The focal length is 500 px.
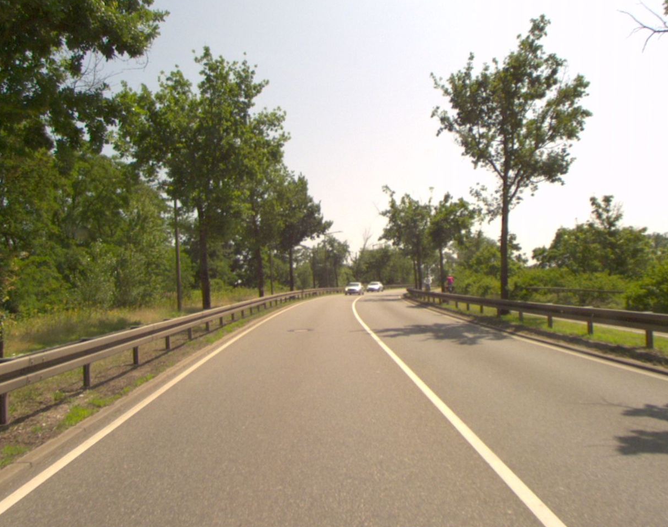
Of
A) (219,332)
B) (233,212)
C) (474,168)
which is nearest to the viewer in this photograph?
(219,332)

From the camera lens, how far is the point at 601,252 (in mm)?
21651

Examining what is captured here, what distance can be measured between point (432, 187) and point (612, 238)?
1716cm

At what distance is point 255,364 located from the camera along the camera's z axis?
10.2 metres

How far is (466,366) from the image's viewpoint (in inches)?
369

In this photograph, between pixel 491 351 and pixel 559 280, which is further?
pixel 559 280

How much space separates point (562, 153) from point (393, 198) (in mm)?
26430

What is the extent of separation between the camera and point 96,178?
110 feet

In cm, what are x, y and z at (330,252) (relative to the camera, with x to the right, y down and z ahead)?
(-43, -133, 6592)

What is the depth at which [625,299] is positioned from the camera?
51.0 ft

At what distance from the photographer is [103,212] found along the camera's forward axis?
35201mm

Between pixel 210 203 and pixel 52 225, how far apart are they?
2093 centimetres

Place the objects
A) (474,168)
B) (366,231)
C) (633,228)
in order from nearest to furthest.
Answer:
(474,168), (633,228), (366,231)

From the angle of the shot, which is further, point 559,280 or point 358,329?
point 559,280

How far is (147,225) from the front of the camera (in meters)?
30.8

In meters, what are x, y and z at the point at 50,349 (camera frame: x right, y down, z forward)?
(-7.65, 2.32, 13.37)

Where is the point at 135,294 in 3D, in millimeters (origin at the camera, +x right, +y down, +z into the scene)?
(-10522, 1691, 26501)

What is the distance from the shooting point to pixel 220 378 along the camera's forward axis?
8.70 meters

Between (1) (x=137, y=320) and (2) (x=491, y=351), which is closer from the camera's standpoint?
(2) (x=491, y=351)

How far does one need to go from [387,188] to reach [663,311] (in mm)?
29647

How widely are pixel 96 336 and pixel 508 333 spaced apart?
1254 cm

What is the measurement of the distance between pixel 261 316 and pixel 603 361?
15565 mm

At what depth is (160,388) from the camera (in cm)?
787
